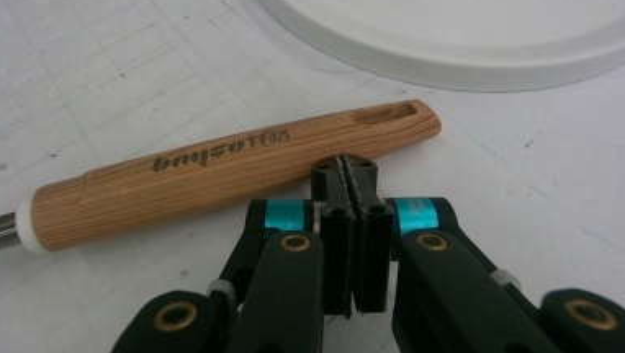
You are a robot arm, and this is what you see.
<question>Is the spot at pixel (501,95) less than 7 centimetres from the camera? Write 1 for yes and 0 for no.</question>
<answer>0</answer>
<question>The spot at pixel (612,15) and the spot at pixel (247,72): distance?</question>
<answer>about 13.8 centimetres</answer>
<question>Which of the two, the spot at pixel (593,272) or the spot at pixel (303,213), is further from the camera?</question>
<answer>the spot at pixel (593,272)</answer>
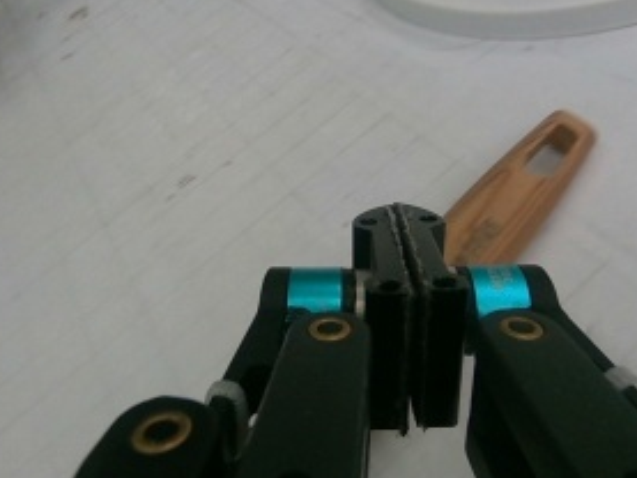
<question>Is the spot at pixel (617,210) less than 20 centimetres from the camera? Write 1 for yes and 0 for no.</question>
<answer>1</answer>
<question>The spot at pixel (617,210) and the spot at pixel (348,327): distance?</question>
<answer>about 11.3 centimetres</answer>
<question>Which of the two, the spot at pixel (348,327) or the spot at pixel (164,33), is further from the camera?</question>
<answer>the spot at pixel (164,33)</answer>
